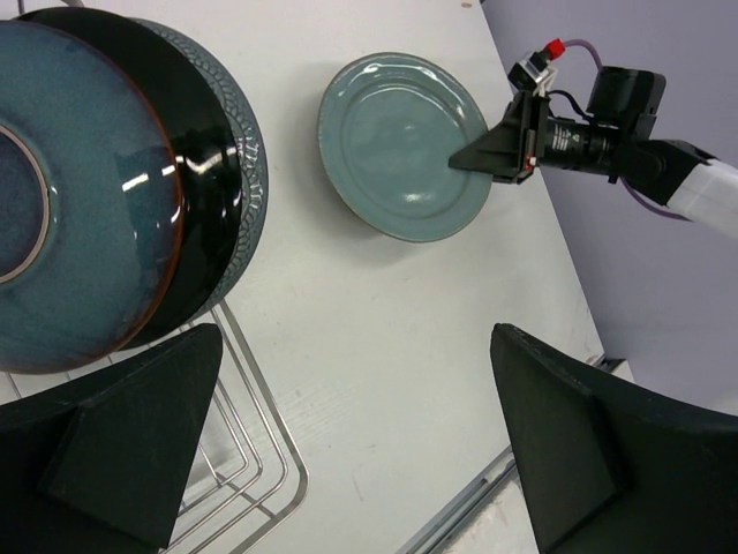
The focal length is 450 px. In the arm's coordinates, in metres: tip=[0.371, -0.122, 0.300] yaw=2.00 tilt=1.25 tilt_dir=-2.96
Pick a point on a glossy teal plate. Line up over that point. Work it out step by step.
Glossy teal plate: pixel (69, 196)
Going straight down, the gripper lands at: (161, 381)
Gap right in the image: about -0.086 m
Gap up in the image: about 0.076 m
Image right, in the arm's axes = (cos(yaw), sin(yaw)) = (cos(2.00), sin(2.00)) = (-0.416, 0.909)
Image up, in the arm's axes = (-sin(yaw), cos(yaw)) = (-0.909, -0.416)
Move = gap right * image right + gap up * image up = -0.086 * (-0.416, 0.909) + 0.076 * (-0.909, -0.416) = (-0.033, -0.110) m
New position = tip + move = (0.371, -0.122) + (-0.033, -0.110) = (0.338, -0.232) m
Distance to move = sqrt((-0.033)^2 + (-0.110)^2) = 0.115 m
Lined up before the move (within 0.02 m)? 0.115 >= 0.02, so no
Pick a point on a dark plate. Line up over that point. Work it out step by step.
Dark plate: pixel (219, 173)
Going straight down, the gripper lands at: (161, 381)
Gap right in the image: about -0.018 m (measured in the arm's xy plane; from this camera angle, the point appears right of the landing spot)
Gap up in the image: about 0.107 m
Image right, in the arm's axes = (cos(yaw), sin(yaw)) = (cos(2.00), sin(2.00)) = (-0.416, 0.909)
Image up, in the arm's axes = (-sin(yaw), cos(yaw)) = (-0.909, -0.416)
Move = gap right * image right + gap up * image up = -0.018 * (-0.416, 0.909) + 0.107 * (-0.909, -0.416) = (-0.090, -0.061) m
New position = tip + move = (0.371, -0.122) + (-0.090, -0.061) = (0.281, -0.183) m
Distance to move = sqrt((-0.090)^2 + (-0.061)^2) = 0.109 m
Lined up before the move (within 0.02 m)? 0.109 >= 0.02, so no
